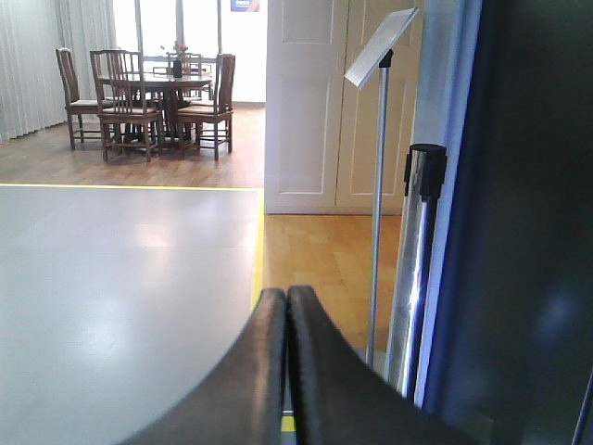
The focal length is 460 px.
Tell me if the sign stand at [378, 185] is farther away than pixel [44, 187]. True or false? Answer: False.
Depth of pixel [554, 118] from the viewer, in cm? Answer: Somewhere near 71.0 centimeters.
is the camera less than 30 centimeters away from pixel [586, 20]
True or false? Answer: False.
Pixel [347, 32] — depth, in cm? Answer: Roughly 249.0 centimeters from the viewpoint.
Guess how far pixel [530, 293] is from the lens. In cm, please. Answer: The camera is 78.5 centimeters from pixel [530, 293].
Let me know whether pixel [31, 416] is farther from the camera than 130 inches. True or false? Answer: False.
